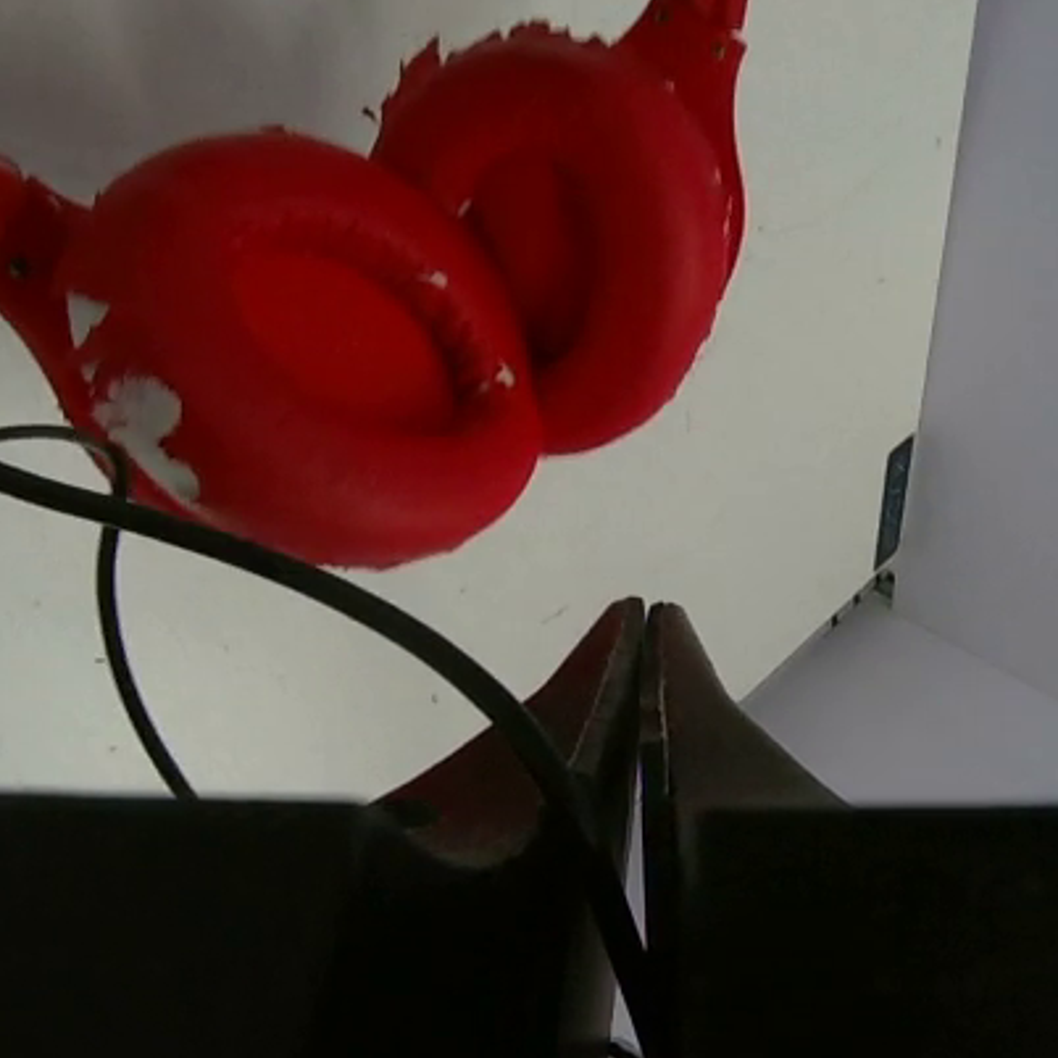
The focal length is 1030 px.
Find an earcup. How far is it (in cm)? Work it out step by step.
Pixel: (540, 135)
Edge pixels: (479, 44), (678, 385)
Size in pixels = sqrt((678 - 479)**2 + (385 - 44)**2) = 395 px
Real size ~ 7.7 cm
Distance from the camera = focal length * real size / size in pixels = 1030 * 7.7 / 395 = 20.1 cm
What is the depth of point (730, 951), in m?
0.034
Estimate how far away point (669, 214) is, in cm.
19.9
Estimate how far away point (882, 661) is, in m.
0.787
